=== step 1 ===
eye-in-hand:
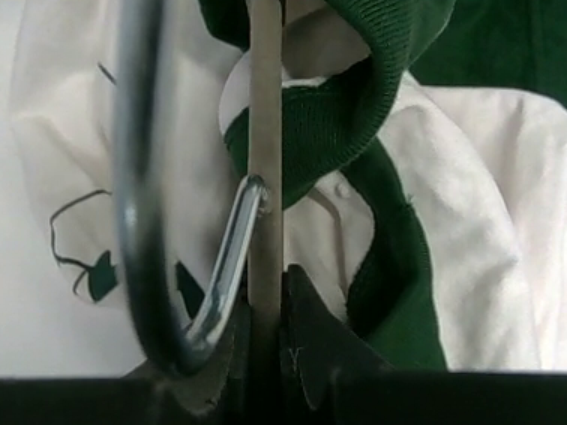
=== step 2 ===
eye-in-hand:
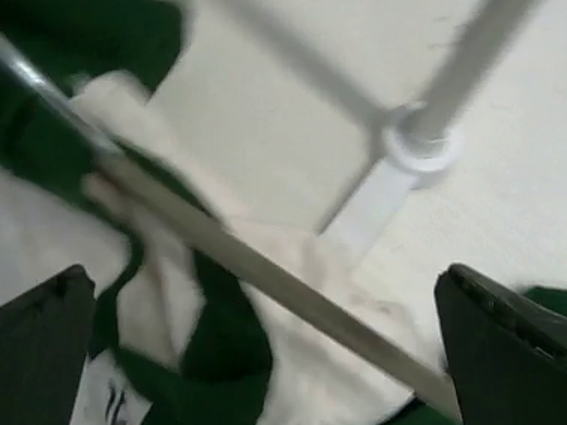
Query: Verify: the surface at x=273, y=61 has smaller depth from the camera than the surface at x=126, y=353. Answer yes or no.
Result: no
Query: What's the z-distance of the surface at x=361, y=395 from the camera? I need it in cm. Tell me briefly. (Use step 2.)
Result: The depth is 32.0 cm.
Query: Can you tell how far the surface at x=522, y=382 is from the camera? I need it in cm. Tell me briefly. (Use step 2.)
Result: The camera is 10.0 cm from the surface at x=522, y=382.
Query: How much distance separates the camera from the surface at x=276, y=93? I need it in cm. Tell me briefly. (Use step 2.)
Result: Roughly 44.1 cm.
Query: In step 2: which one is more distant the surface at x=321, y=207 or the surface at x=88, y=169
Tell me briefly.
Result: The surface at x=321, y=207, it's more distant.
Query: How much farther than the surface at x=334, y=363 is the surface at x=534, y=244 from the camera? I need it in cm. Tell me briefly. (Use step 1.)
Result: Approximately 9.7 cm.
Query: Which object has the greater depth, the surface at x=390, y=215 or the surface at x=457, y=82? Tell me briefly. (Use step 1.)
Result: The farther one is the surface at x=457, y=82.
